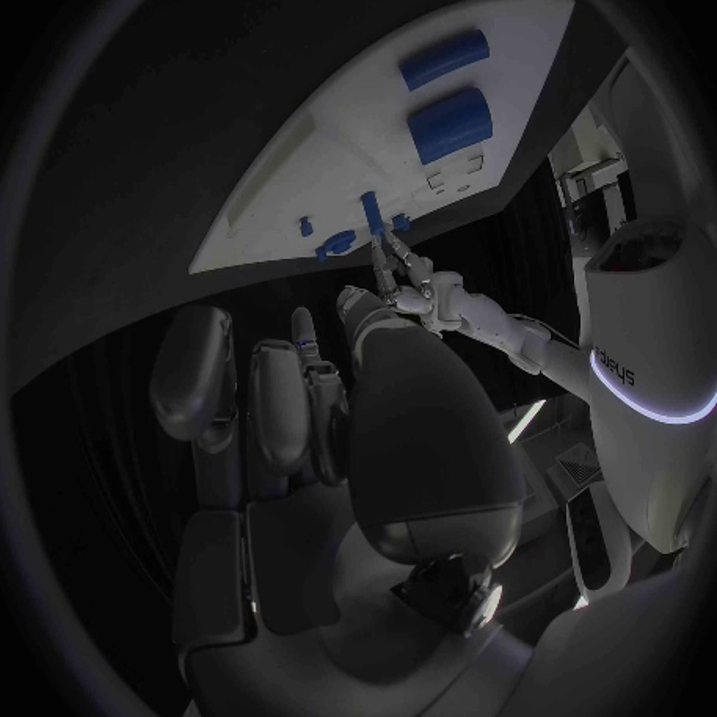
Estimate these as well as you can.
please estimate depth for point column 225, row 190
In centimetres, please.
Point column 225, row 190 sits about 12.9 cm away.
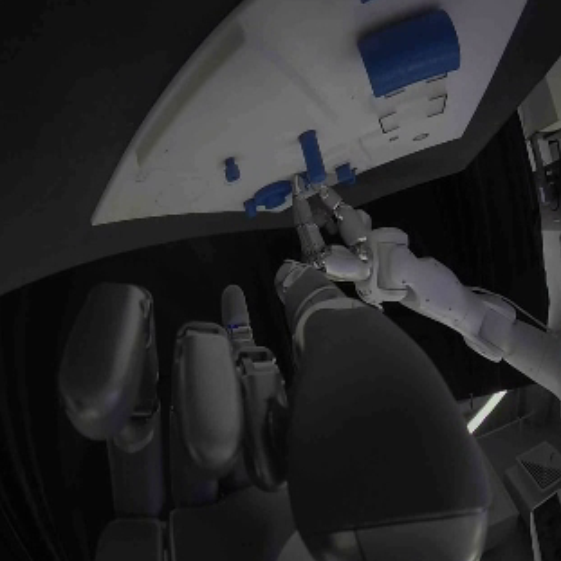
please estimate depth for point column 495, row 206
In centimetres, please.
Point column 495, row 206 sits about 107.0 cm away.
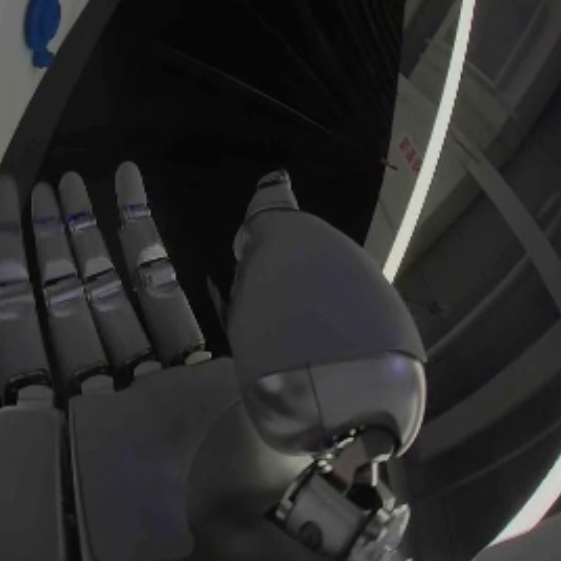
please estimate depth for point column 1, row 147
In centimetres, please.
Point column 1, row 147 sits about 19.2 cm away.
